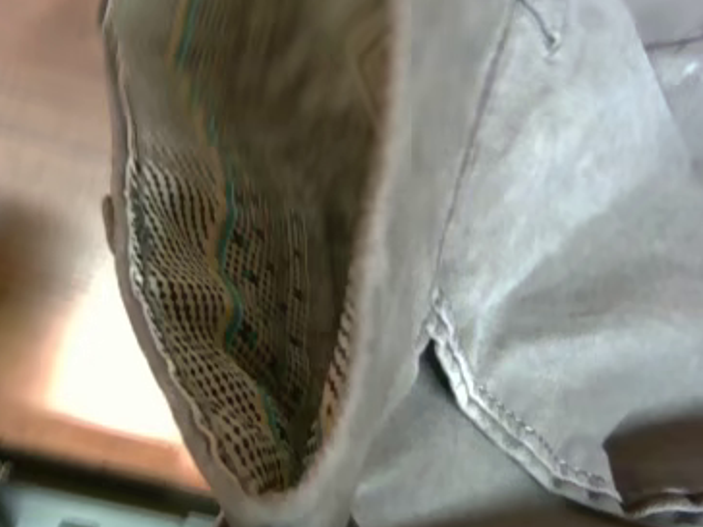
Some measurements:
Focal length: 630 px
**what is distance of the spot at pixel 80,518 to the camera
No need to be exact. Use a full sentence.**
From where the picture was taken, the spot at pixel 80,518 is about 9 inches away.

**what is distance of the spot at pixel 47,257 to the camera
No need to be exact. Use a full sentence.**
From where the picture was taken, the spot at pixel 47,257 is about 9 inches away.

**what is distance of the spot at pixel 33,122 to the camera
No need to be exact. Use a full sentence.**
From where the picture was taken, the spot at pixel 33,122 is about 8 inches away.

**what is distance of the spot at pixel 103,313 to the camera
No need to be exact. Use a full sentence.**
From where the picture was taken, the spot at pixel 103,313 is about 9 inches away.

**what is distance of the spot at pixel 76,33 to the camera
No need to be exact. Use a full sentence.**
From where the picture was taken, the spot at pixel 76,33 is about 8 inches away.

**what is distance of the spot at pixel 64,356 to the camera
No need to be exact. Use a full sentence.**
From where the picture was taken, the spot at pixel 64,356 is about 9 inches away.

